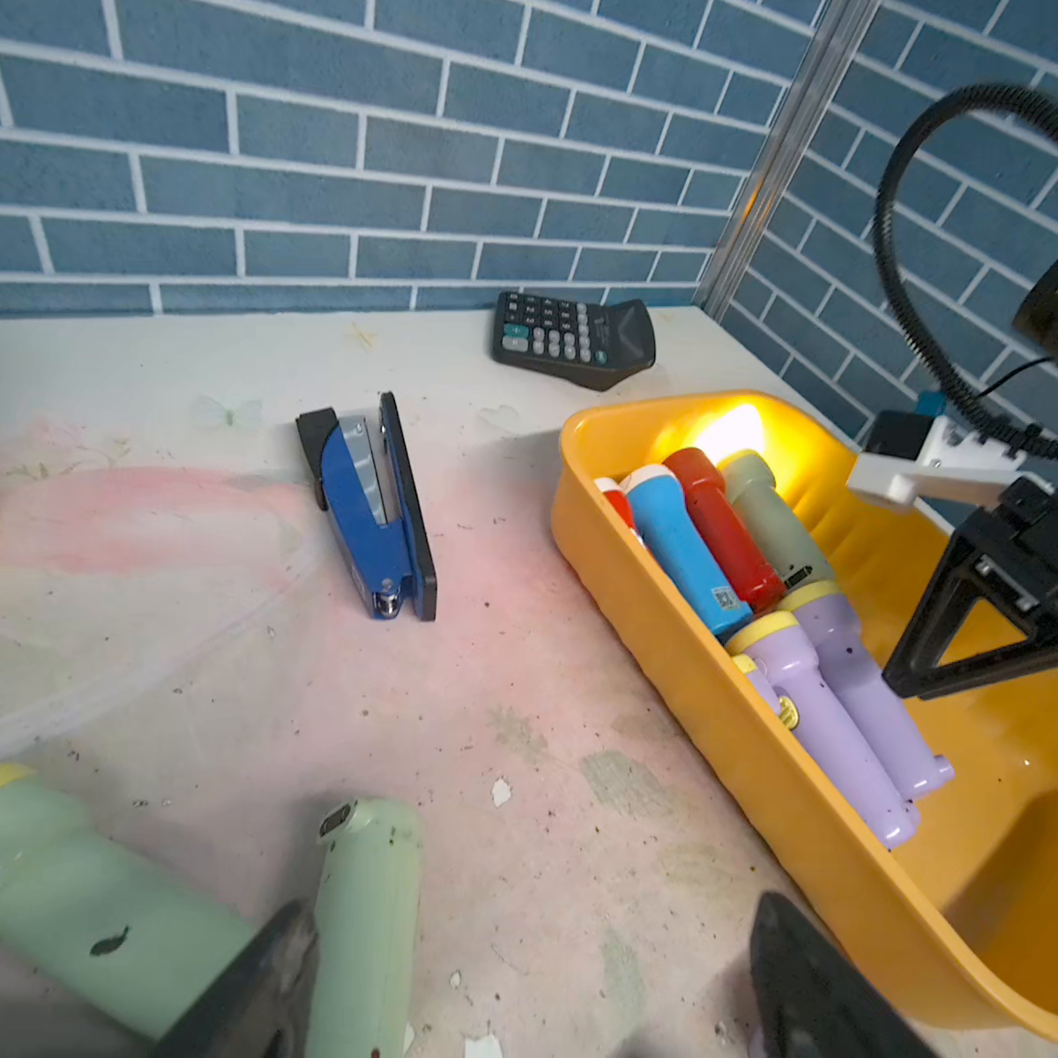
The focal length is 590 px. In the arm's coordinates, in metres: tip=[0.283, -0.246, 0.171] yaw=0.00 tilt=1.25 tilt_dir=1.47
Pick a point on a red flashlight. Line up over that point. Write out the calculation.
Red flashlight: pixel (748, 570)
Going straight down, the gripper lands at: (408, 1038)
Error right in the picture ≈ 0.173 m
Error up in the picture ≈ 0.220 m
Picture right, in the arm's axes = (cos(yaw), sin(yaw)) = (cos(0.00), sin(0.00)) = (1.000, 0.000)
Picture up, in the arm's axes = (-sin(yaw), cos(yaw)) = (0.000, 1.000)
Move = error right × picture right + error up × picture up = 0.173 × (1.000, 0.000) + 0.220 × (0.000, 1.000) = (0.173, 0.220) m
New position = tip + move = (0.283, -0.246) + (0.173, 0.220) = (0.456, -0.026) m
Length of the move = √(0.173² + 0.220²) = 0.280 m
Lined up before the move (within 0.02 m)? 0.280 ≥ 0.02, so no
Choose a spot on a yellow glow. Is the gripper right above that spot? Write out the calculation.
Yellow glow: pixel (731, 435)
Going straight down, the gripper lands at: (408, 1038)
Error right in the picture ≈ 0.189 m
Error up in the picture ≈ 0.349 m
Picture right, in the arm's axes = (cos(yaw), sin(yaw)) = (cos(0.00), sin(0.00)) = (1.000, 0.000)
Picture up, in the arm's axes = (-sin(yaw), cos(yaw)) = (0.000, 1.000)
Move = error right × picture right + error up × picture up = 0.189 × (1.000, 0.000) + 0.349 × (0.000, 1.000) = (0.189, 0.349) m
New position = tip + move = (0.283, -0.246) + (0.189, 0.349) = (0.472, 0.103) m
Length of the move = √(0.189² + 0.349²) = 0.397 m
Lined up (within 0.02 m)? 0.397 ≥ 0.02, so no
